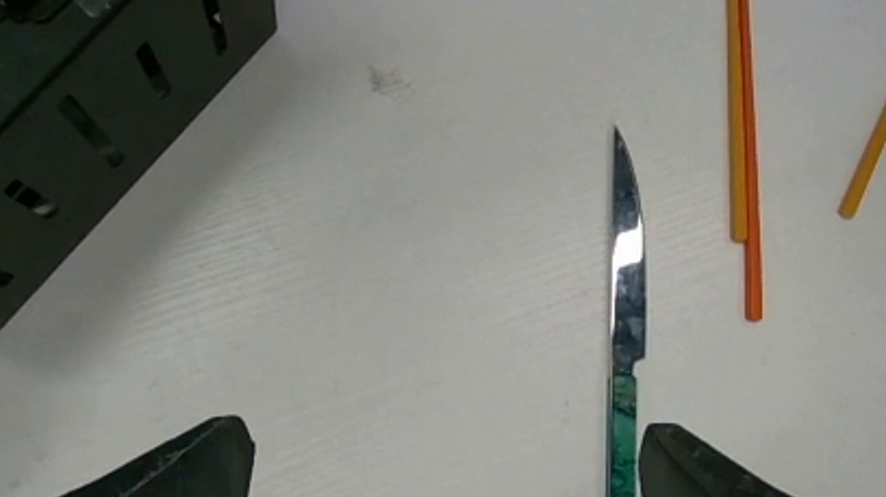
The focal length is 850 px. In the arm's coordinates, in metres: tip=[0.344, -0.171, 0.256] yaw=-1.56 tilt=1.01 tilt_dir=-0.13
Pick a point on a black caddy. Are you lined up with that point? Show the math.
Black caddy: at (29, 68)
Spot straight below the gripper: (354, 436)
Error right in the image ≈ -0.103 m
Error up in the image ≈ 0.103 m
Image right, in the arm's axes = (cos(yaw), sin(yaw)) = (cos(-1.56), sin(-1.56)) = (0.011, -1.000)
Image up, in the arm's axes = (-sin(yaw), cos(yaw)) = (1.000, 0.011)
Move = error right × image right + error up × image up = -0.103 × (0.011, -1.000) + 0.103 × (1.000, 0.011) = (0.102, 0.104) m
New position = tip + move = (0.344, -0.171) + (0.102, 0.104) = (0.446, -0.067) m
Distance to move = √(0.102² + 0.104²) = 0.146 m
Lined up (within 0.02 m)? 0.146 ≥ 0.02, so no
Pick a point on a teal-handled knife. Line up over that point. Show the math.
Teal-handled knife: at (617, 393)
Spot straight below the gripper: (354, 436)
Error right in the image ≈ 0.120 m
Error up in the image ≈ 0.020 m
Image right, in the arm's axes = (cos(yaw), sin(yaw)) = (cos(-1.56), sin(-1.56)) = (0.011, -1.000)
Image up, in the arm's axes = (-sin(yaw), cos(yaw)) = (1.000, 0.011)
Move = error right × image right + error up × image up = 0.120 × (0.011, -1.000) + 0.020 × (1.000, 0.011) = (0.021, -0.120) m
New position = tip + move = (0.344, -0.171) + (0.021, -0.120) = (0.365, -0.291) m
Distance to move = √(0.021² + (-0.120)²) = 0.122 m
Lined up before the move (within 0.02 m)? 0.122 ≥ 0.02, so no
